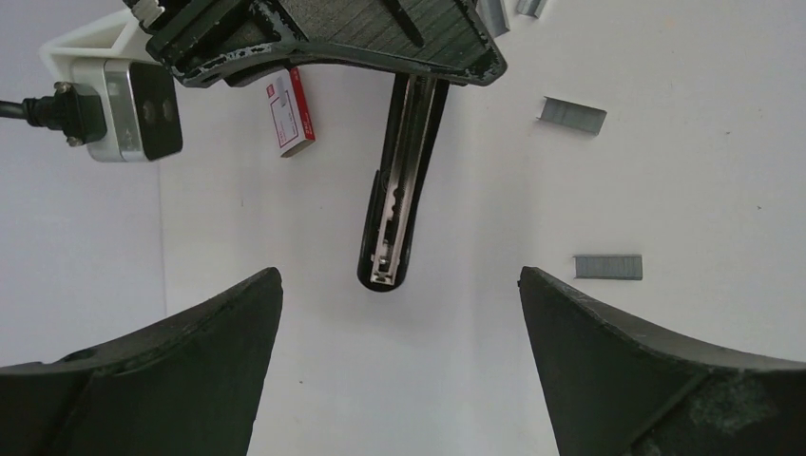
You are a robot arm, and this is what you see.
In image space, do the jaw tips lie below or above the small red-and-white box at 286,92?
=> The jaw tips appear below the small red-and-white box at 286,92 in the frame.
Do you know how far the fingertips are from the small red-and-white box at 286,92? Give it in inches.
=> The gap is 10.2 inches.
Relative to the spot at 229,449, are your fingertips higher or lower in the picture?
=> The fingertips are higher in the picture.
